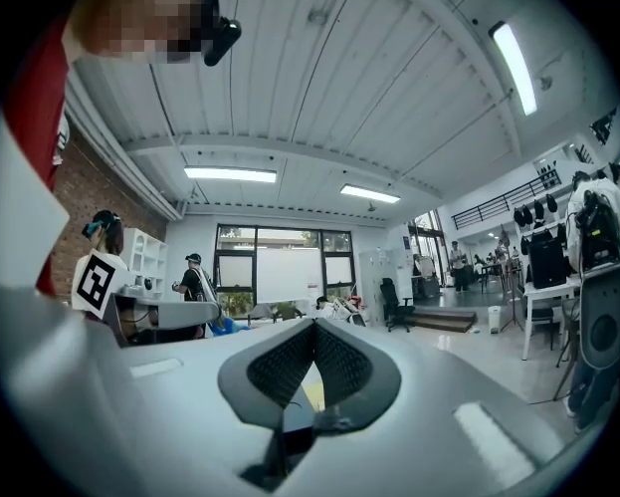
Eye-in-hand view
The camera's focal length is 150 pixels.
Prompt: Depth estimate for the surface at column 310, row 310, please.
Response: 279 cm

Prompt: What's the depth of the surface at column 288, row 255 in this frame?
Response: 354 cm

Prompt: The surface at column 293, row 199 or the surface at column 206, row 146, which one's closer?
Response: the surface at column 206, row 146

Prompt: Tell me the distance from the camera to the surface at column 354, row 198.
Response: 300 cm

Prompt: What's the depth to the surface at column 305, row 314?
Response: 329 cm

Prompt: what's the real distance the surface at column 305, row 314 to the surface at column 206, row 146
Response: 349 cm

